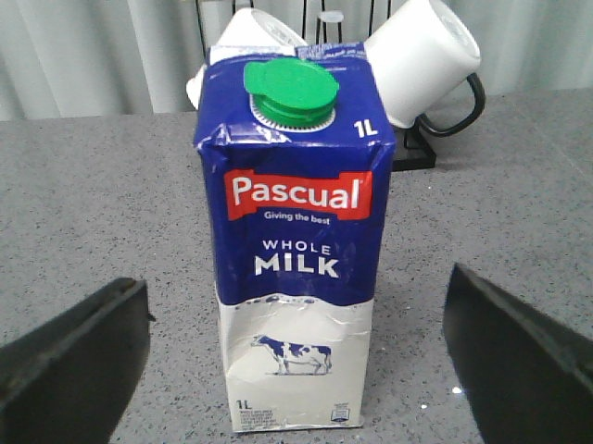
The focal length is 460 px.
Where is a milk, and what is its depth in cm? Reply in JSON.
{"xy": [297, 193], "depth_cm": 17.1}
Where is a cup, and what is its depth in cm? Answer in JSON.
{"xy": [422, 51], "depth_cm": 37.9}
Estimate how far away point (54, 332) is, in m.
0.085
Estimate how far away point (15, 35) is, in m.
0.540
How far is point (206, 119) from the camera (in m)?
0.167
